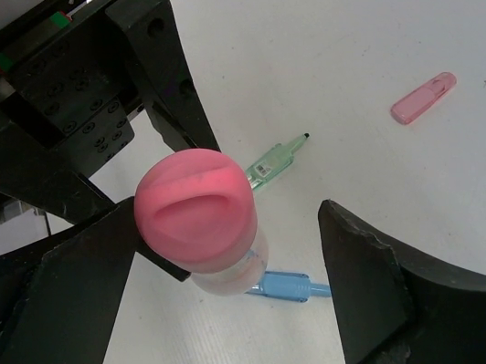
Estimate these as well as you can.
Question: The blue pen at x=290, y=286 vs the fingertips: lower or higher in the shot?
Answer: lower

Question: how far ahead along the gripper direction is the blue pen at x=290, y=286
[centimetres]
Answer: 5

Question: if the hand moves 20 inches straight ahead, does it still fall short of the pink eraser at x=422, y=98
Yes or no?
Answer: no

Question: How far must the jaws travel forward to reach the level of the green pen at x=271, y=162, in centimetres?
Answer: 17

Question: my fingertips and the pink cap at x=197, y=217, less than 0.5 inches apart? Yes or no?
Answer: no

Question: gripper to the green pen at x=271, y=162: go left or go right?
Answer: right

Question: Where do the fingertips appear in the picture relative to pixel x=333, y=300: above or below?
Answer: above

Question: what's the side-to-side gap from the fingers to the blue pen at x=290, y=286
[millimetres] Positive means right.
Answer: 50

